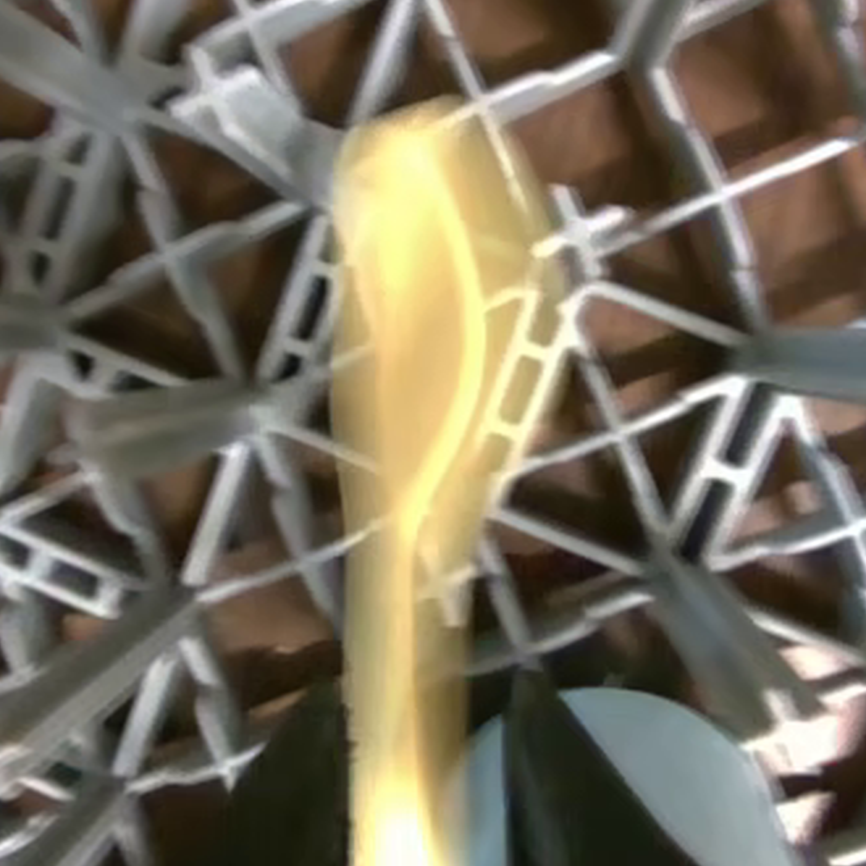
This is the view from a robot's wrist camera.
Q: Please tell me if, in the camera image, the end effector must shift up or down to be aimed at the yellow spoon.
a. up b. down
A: a. up
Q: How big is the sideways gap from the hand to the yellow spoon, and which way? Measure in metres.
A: 0.010 m right.
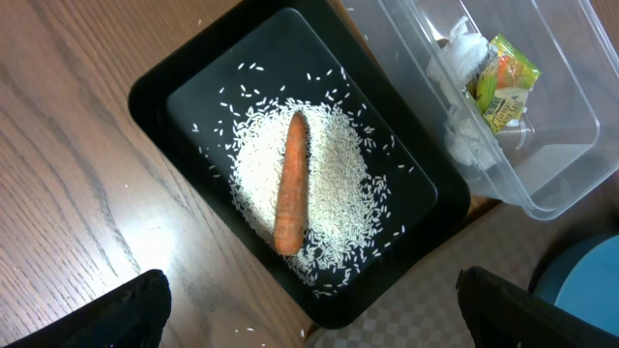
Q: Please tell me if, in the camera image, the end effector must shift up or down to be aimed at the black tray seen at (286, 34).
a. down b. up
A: b. up
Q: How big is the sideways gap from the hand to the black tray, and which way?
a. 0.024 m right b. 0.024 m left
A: b. 0.024 m left
